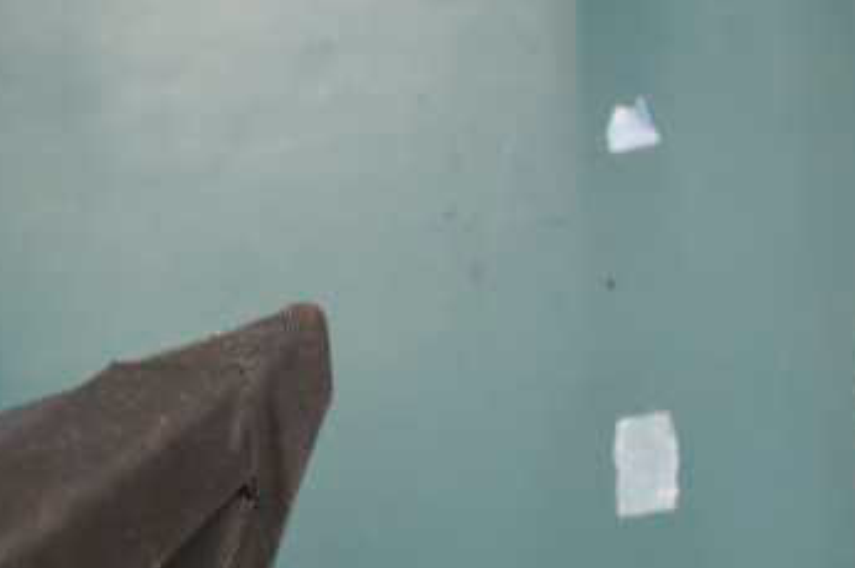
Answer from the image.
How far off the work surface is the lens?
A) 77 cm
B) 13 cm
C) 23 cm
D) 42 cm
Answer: C)
